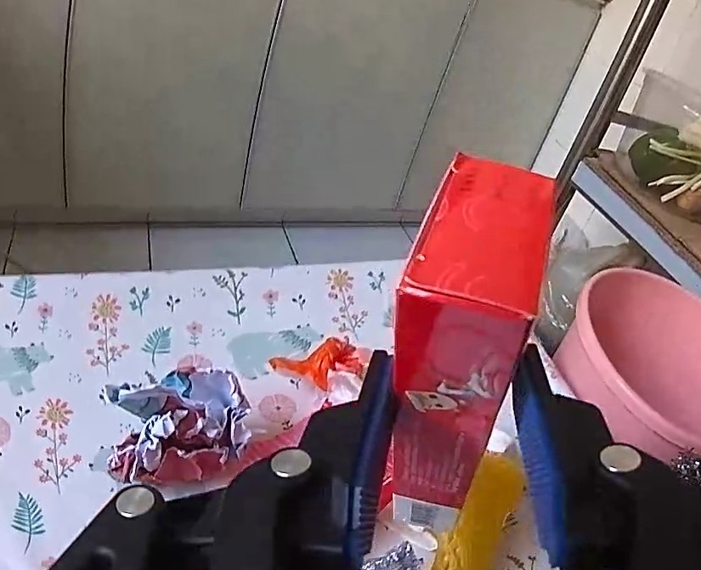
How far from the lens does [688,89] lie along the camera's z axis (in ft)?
2.225

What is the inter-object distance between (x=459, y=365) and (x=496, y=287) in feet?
0.061

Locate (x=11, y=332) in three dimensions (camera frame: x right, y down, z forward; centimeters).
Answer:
(-22.6, 3.6, 29.2)

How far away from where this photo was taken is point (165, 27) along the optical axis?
2.739 feet

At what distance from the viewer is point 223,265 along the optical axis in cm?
111.9

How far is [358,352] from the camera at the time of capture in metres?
0.320

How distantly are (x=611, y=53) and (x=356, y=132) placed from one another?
0.660 meters

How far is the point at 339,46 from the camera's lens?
3.193 ft

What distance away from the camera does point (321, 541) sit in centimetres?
7.2

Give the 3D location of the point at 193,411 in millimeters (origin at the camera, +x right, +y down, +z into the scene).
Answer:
(-77, 61, 242)

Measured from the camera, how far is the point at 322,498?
3.13 inches

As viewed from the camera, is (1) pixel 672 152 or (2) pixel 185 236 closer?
(1) pixel 672 152

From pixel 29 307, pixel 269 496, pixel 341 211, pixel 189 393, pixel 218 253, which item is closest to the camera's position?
pixel 269 496

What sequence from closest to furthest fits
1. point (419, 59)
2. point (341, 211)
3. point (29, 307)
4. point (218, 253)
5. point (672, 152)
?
point (29, 307) → point (672, 152) → point (419, 59) → point (218, 253) → point (341, 211)

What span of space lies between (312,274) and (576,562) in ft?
1.121

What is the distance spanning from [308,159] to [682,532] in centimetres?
113.8

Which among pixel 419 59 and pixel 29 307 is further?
pixel 419 59

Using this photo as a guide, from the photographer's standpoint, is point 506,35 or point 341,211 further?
point 341,211

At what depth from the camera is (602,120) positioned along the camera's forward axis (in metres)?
0.683

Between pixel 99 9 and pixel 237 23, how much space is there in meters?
0.268

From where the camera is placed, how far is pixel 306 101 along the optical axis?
1039mm

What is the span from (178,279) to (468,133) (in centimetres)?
102.9

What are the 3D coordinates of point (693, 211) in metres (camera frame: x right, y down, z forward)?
(0.478, -0.096, 0.617)
